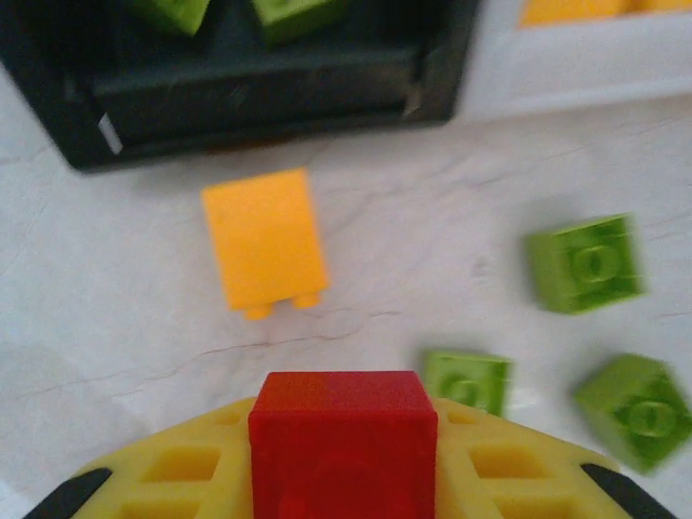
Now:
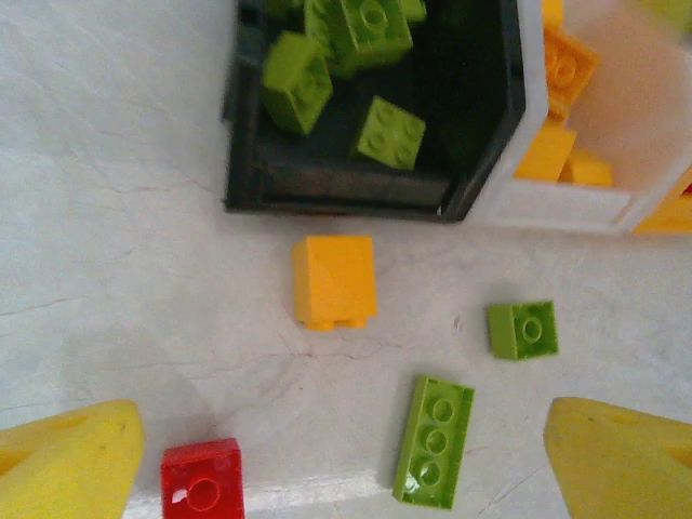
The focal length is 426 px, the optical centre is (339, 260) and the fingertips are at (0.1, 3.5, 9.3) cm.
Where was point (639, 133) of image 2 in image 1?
out of view
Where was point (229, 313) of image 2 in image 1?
[147, 306]
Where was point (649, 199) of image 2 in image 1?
out of view
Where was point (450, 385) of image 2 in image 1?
[473, 360]
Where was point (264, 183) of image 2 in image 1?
[107, 122]
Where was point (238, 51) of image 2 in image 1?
out of view
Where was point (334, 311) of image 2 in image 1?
[261, 294]
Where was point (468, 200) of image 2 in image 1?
[448, 83]
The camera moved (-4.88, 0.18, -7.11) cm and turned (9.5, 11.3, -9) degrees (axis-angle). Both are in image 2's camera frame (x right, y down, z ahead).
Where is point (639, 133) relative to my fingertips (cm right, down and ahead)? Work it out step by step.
Match in image 1: out of view, so can't triangulate
Estimated depth ~ 24.4 cm
Right of the camera ~ 17.4 cm
Down from the camera ~ -7.4 cm
Offset = (right, down, depth) - fingertips = (17.4, -7.4, 24.4) - (0.1, 3.5, 9.3) = (17.3, -10.9, 15.1) cm
Would the fingertips close on that exact spot? no
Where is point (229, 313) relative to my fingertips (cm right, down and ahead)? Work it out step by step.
Match in image 1: (147, 306)
Lens distortion: small
Corrected for the turn = (147, 306) rotated by (-9.5, -11.3, 9) degrees = (15, 347)
Parallax in x = 15 - 229 = -214 px
Pixels from centre = 15 - 339 = -324 px
Depth = (focal length * move right - pixels from centre * move ahead) / parallax = (426 * (-4.88) - (-324) * (-7.11)) / (-214) = (-2078.88 - 2303.64) / (-214) = -4382.52 / (-214) = 20.5 cm
Right of the camera = (x - centre x) * depth / focal length = (229 - 339) * 20.5 / 426 = -5.3 cm
Down from the camera = (y - centre y) * depth / focal length = (313 - 260) * 20.5 / 426 = 2.6 cm
Offset = (right, down, depth) - fingertips = (-5.3, 2.6, 20.5) - (0.1, 3.5, 9.3) = (-5.4, -0.9, 11.2) cm
Would the fingertips close on that exact spot? no
